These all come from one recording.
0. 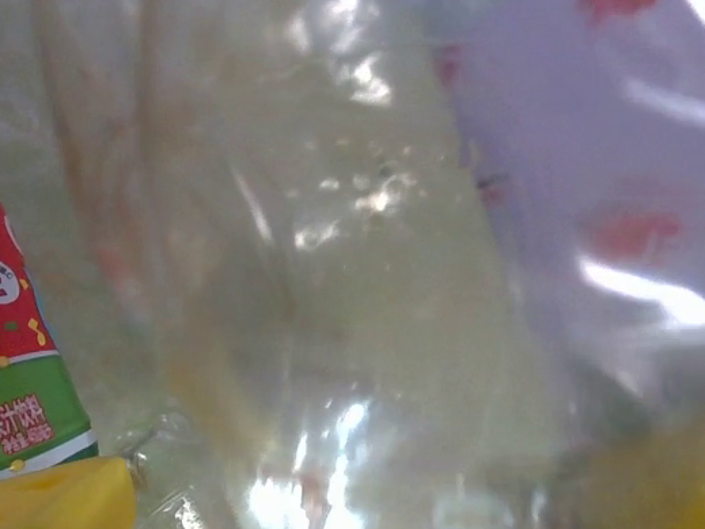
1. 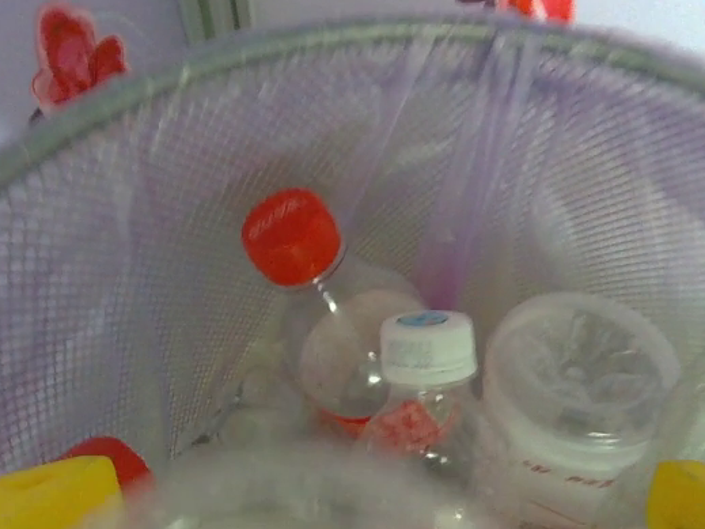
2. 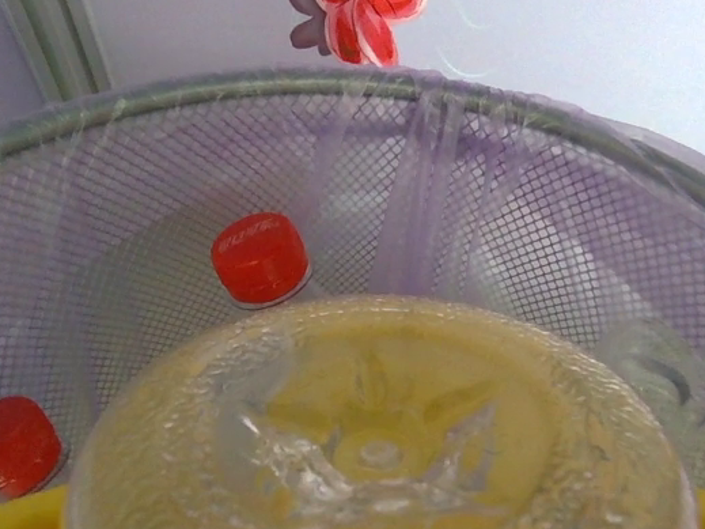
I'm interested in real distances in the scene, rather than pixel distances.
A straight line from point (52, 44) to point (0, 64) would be 35 mm long.
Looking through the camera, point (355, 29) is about 341 mm away.
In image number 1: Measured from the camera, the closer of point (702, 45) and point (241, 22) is point (702, 45).
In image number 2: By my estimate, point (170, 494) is 65 mm from the camera.
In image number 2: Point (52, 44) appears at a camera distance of 371 mm.
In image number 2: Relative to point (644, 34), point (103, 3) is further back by 66 mm.
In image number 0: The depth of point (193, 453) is 290 mm.
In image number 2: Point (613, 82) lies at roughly 324 mm from the camera.
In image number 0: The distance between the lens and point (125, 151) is 330 mm.
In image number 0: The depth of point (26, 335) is 200 mm.
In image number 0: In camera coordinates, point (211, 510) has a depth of 279 mm.
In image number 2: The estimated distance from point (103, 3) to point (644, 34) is 341 mm.
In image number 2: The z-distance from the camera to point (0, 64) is 354 mm.
